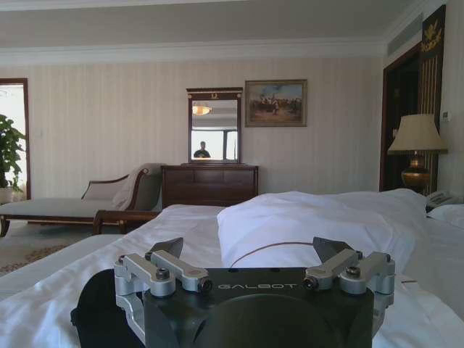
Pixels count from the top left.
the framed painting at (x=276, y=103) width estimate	78 cm
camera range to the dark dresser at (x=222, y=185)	338 cm
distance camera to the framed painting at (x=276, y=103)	374 cm
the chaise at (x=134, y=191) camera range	322 cm
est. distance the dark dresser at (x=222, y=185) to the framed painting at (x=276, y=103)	132 cm
